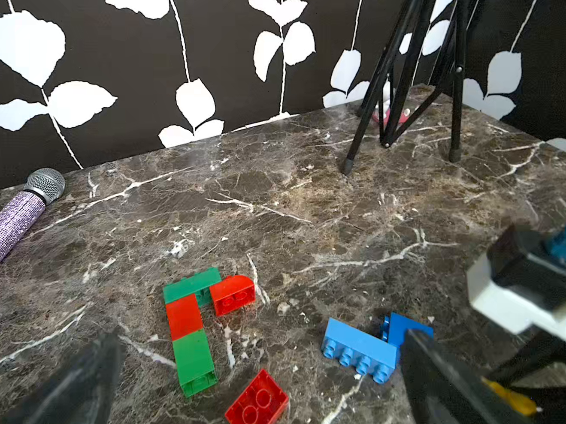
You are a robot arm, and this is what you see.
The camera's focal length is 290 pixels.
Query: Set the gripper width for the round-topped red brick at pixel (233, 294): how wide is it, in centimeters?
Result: Around 4.8 centimeters
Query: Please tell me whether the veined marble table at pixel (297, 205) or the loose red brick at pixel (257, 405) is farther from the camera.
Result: The veined marble table
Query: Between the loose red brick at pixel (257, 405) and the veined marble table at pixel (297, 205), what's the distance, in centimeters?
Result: Around 25.9 centimeters
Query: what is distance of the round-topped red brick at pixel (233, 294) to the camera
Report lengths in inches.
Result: Around 12.3 inches
